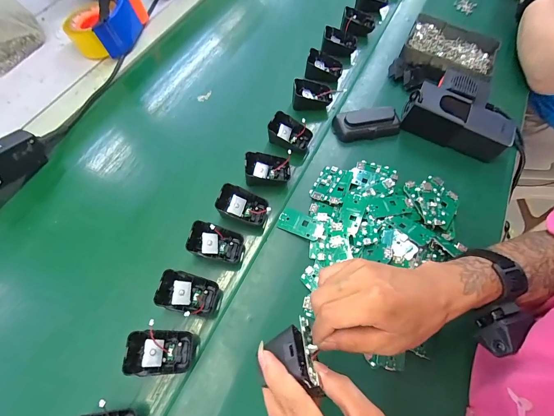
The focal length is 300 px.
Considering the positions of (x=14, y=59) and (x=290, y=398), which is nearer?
(x=290, y=398)

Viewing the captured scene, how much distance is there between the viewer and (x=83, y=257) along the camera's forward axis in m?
0.586

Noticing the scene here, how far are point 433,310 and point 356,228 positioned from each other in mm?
167

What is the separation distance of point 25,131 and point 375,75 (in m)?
0.592

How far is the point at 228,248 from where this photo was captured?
40.4 centimetres

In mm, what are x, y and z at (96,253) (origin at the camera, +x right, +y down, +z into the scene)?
(-371, 94, 615)

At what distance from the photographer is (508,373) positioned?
0.275 meters

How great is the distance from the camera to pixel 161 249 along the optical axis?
0.671m

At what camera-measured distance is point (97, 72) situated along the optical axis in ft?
1.840

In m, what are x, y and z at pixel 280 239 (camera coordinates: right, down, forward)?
(0.005, 0.043, 0.412)

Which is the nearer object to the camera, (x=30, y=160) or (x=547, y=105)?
(x=30, y=160)

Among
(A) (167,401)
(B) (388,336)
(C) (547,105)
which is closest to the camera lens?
(B) (388,336)

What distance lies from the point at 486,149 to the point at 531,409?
1.197 ft

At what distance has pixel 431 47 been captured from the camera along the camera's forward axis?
1.922 feet

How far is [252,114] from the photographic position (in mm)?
729

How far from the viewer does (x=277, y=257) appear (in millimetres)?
399

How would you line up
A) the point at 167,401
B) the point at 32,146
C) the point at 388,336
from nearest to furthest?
the point at 388,336 < the point at 167,401 < the point at 32,146

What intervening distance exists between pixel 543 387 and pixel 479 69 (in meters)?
0.518

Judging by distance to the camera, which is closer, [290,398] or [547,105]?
[290,398]

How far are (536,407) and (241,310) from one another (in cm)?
28.1

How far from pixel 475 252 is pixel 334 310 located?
0.184 meters

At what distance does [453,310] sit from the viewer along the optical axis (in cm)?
26.1

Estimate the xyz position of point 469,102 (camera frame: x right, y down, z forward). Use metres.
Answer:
(0.303, -0.165, 0.471)
